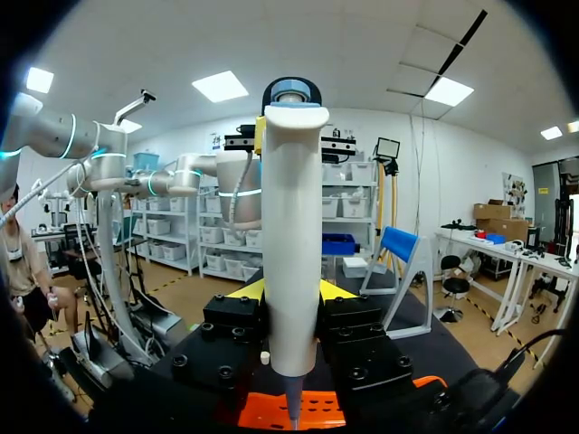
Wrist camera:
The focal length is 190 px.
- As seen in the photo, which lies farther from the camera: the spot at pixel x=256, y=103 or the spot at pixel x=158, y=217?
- The spot at pixel x=158, y=217 is further.
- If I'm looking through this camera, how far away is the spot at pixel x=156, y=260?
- Approximately 2.87 meters.
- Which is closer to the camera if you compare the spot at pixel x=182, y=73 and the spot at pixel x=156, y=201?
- the spot at pixel x=182, y=73
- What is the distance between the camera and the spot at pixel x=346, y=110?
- Around 2.61 meters.
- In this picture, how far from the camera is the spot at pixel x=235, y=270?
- It's roughly 2.37 meters from the lens.
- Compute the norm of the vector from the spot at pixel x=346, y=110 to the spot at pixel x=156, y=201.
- 3.44 meters or so.
